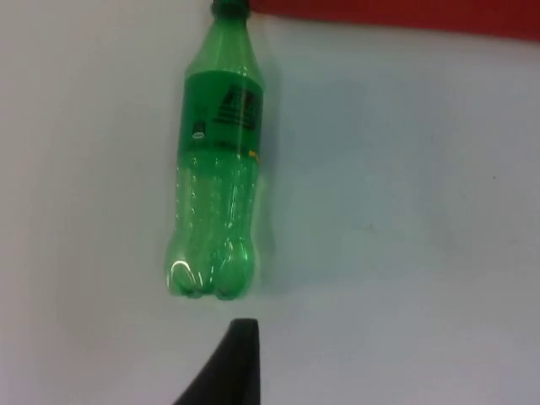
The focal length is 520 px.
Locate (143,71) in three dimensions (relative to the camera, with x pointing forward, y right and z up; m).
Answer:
(0.444, -0.110, 0.120)

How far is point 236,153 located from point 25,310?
203mm

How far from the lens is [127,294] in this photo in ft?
1.292

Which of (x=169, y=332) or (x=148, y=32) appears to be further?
(x=148, y=32)

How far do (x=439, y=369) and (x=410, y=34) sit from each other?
0.881ft

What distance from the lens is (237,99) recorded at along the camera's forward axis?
0.368 m

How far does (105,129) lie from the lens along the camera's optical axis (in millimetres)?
432

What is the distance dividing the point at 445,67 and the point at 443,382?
246 millimetres

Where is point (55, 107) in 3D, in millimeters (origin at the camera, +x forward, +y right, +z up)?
(440, -184, 88)

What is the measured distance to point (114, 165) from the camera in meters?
0.422

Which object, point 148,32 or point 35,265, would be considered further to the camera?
point 148,32

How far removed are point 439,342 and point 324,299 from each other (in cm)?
8.5

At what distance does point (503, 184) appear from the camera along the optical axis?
0.395 m

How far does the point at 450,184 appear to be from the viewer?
398 mm

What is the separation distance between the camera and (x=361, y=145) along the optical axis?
16.21 inches

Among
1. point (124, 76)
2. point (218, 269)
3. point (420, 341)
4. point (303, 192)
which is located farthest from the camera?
point (124, 76)

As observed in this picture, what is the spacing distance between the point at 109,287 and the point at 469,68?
0.334 metres

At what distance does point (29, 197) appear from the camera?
42.0 cm

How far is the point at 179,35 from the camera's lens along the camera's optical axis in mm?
451

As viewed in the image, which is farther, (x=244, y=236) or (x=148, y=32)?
(x=148, y=32)

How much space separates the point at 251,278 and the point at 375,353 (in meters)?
0.103

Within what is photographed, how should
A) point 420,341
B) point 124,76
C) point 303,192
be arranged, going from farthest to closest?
point 124,76 → point 303,192 → point 420,341

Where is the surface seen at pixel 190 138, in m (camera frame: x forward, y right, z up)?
(0.362, -0.058, 0.051)
